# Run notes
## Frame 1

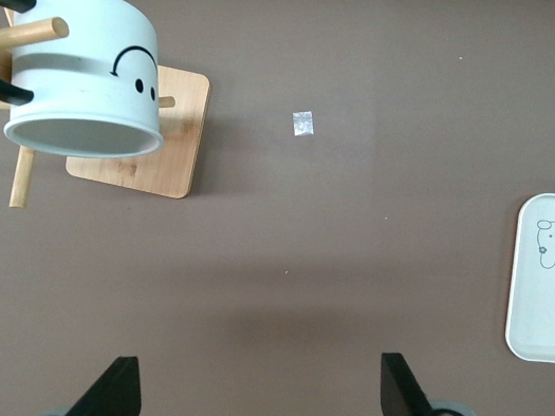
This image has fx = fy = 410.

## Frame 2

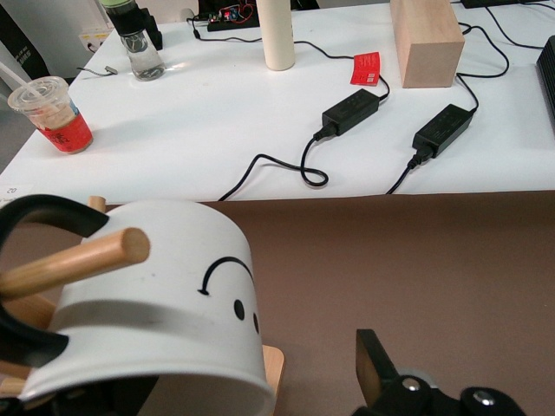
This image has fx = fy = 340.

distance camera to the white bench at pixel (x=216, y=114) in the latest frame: 682 millimeters
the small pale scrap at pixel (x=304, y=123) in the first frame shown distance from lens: 524 millimeters
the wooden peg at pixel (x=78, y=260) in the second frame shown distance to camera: 88 millimeters
